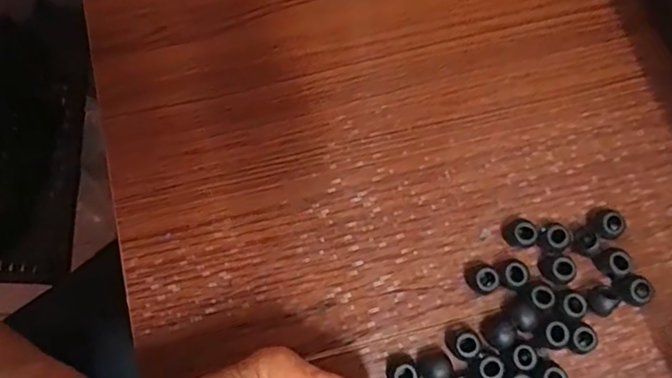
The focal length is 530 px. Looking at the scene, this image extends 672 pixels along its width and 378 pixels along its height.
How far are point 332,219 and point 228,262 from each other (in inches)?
2.37

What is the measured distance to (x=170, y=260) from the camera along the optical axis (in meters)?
0.284

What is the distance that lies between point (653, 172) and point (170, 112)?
0.894 feet

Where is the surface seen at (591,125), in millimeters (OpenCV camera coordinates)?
(145, -36, 305)

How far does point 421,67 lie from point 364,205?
0.089 metres

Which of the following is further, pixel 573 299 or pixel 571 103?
pixel 571 103

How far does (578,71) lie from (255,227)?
0.208 meters

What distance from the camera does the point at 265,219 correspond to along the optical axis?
0.954 ft

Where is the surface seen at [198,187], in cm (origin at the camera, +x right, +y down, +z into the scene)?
(-7.6, -0.1, 29.4)

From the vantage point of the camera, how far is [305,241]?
0.287m

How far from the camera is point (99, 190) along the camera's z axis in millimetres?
764

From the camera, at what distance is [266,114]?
0.306 metres

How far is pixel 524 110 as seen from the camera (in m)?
0.309

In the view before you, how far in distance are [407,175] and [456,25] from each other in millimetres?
99

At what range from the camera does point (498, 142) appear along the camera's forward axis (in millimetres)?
304

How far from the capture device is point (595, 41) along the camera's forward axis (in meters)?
0.318

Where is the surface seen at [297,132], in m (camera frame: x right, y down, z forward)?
(-0.022, -0.033, 0.303)

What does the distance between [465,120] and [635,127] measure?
0.095 meters

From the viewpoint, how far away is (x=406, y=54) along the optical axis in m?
0.315

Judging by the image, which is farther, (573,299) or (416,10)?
(416,10)
